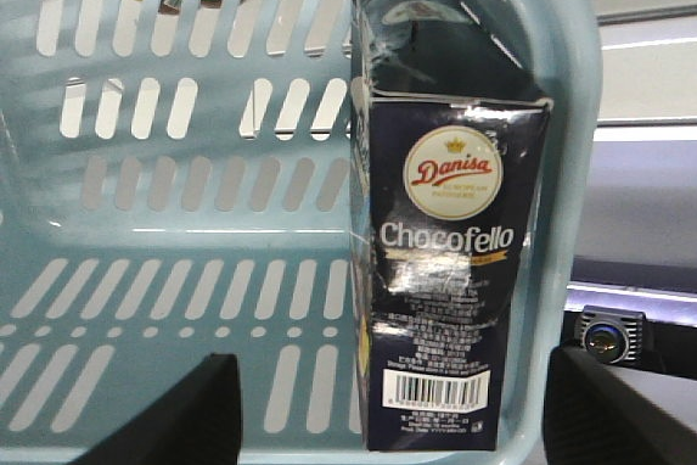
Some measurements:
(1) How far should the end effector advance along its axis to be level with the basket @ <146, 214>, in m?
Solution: 0.211m from the fingertips.
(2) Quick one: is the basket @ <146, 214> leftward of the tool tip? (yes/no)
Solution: Yes
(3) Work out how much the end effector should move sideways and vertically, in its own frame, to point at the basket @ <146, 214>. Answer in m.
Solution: It's 0.129m left and 0.032m down.
